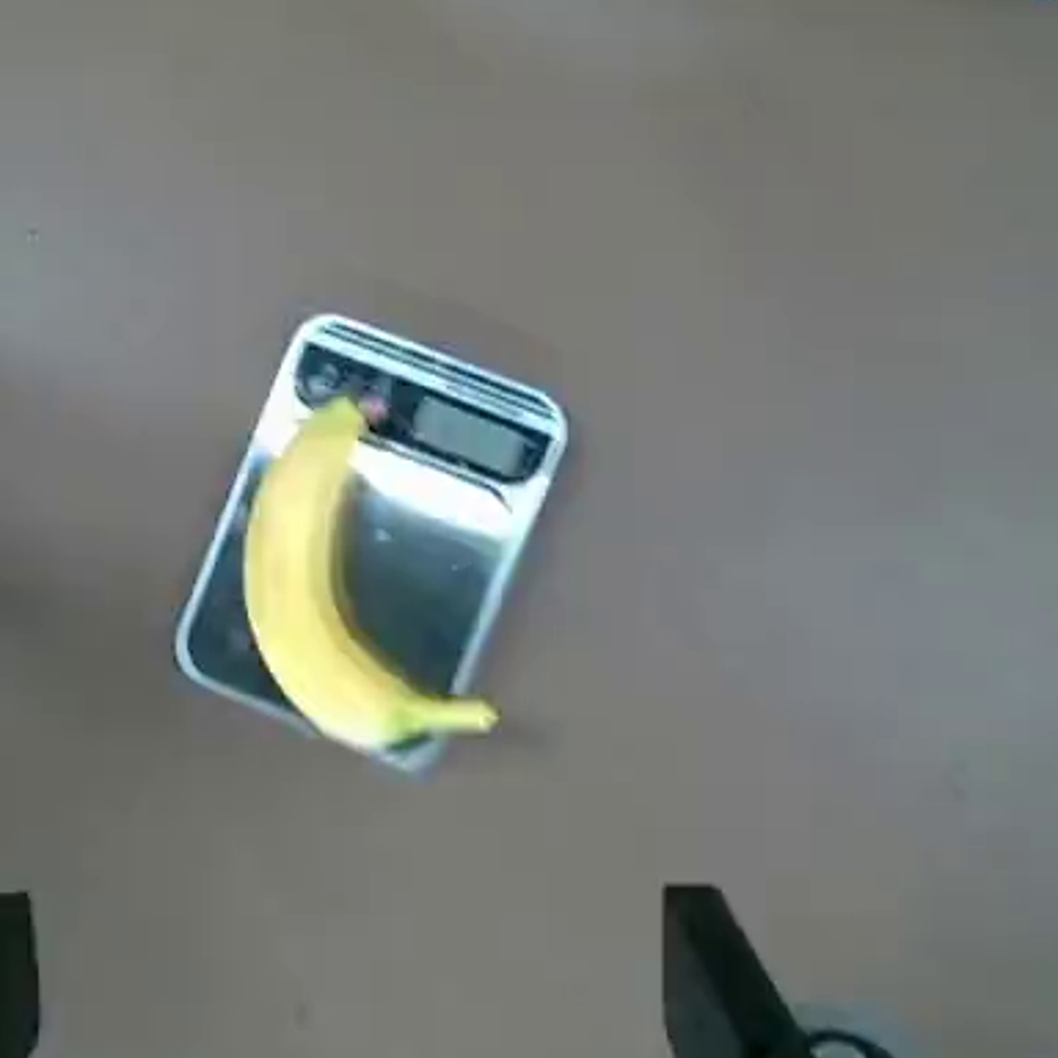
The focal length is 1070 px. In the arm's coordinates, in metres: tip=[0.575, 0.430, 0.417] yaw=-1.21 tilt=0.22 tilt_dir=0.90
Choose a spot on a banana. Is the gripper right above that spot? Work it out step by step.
Banana: pixel (348, 695)
Spot straight below the gripper: (491, 679)
Offset right in the picture ≈ -0.065 m
Offset up in the picture ≈ -0.003 m
Picture right, in the arm's axes = (cos(yaw), sin(yaw)) = (cos(-1.21), sin(-1.21)) = (0.353, -0.936)
Picture up, in the arm's axes = (-sin(yaw), cos(yaw)) = (0.936, 0.353)
Move = offset right · picture right + offset up · picture up = -0.065 · (0.353, -0.936) + (-0.003) · (0.936, 0.353) = (-0.026, 0.060) m
New position = tip + move = (0.575, 0.430) + (-0.026, 0.060) = (0.549, 0.490) m
Distance to move = √((-0.026)² + 0.060²) = 0.065 m
Lined up (within 0.02 m)? 0.065 ≥ 0.02, so no
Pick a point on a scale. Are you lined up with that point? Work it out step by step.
Scale: pixel (453, 469)
Spot straight below the gripper: (491, 679)
Offset right in the picture ≈ -0.017 m
Offset up in the picture ≈ 0.107 m
Picture right, in the arm's axes = (cos(yaw), sin(yaw)) = (cos(-1.21), sin(-1.21)) = (0.353, -0.936)
Picture up, in the arm's axes = (-sin(yaw), cos(yaw)) = (0.936, 0.353)
Move = offset right · picture right + offset up · picture up = -0.017 · (0.353, -0.936) + 0.107 · (0.936, 0.353) = (0.094, 0.054) m
New position = tip + move = (0.575, 0.430) + (0.094, 0.054) = (0.669, 0.484) m
Distance to move = √(0.094² + 0.054²) = 0.108 m
Lined up (within 0.02 m)? 0.108 ≥ 0.02, so no
